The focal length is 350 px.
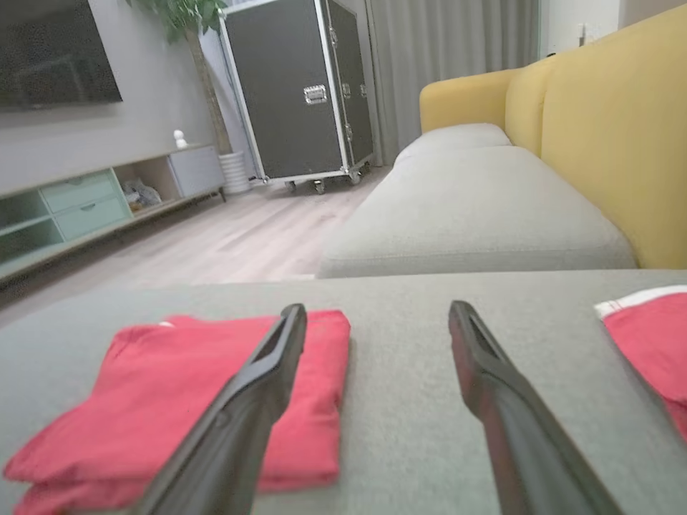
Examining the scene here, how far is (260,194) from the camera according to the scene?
328.5 cm

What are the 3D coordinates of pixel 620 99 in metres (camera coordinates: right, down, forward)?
(0.520, -0.301, 0.635)

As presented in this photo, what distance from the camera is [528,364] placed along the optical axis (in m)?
0.249

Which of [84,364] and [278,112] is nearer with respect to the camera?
[84,364]

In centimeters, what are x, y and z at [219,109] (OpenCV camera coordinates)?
(-113.1, -135.7, 343.4)

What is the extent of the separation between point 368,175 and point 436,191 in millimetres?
2483

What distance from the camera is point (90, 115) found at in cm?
249.2

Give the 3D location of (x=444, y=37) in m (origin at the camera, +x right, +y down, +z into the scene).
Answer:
(0.881, -1.910, 3.121)

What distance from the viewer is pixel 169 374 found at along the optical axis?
0.263 meters

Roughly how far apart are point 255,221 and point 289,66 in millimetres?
1085

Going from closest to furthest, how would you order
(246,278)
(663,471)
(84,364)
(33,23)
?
(663,471) → (84,364) → (246,278) → (33,23)

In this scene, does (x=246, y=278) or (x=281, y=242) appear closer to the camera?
(x=246, y=278)

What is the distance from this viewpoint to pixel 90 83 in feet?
7.956

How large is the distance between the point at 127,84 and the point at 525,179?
2985 millimetres

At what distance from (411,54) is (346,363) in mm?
3587

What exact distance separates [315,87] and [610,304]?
2.583m

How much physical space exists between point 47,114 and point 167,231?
92.1cm

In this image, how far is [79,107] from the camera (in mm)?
2428

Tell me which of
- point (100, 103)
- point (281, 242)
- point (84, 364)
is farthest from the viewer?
point (100, 103)

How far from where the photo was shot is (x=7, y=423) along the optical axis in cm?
30.7

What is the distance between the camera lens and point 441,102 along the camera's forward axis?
2549mm

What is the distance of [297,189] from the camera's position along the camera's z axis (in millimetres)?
3141

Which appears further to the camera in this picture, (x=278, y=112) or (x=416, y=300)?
(x=278, y=112)
